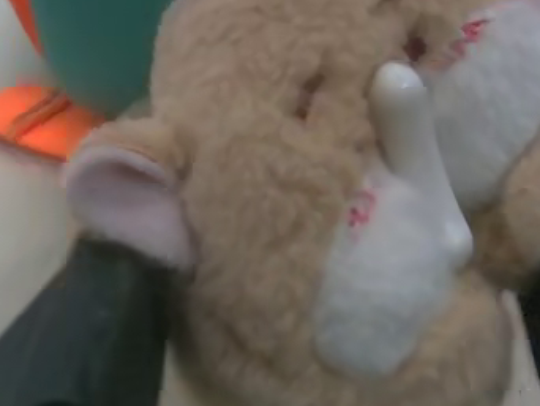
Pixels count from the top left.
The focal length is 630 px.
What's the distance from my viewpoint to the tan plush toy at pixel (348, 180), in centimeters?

About 7.3 centimeters.

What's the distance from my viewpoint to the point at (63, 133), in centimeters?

About 16.3 centimeters.

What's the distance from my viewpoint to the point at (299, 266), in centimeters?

About 7.1 centimeters.

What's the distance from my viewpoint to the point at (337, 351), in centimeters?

About 7.1 centimeters.

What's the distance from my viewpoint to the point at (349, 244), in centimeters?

About 7.1 centimeters.

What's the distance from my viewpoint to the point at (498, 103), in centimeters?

About 7.9 centimeters.

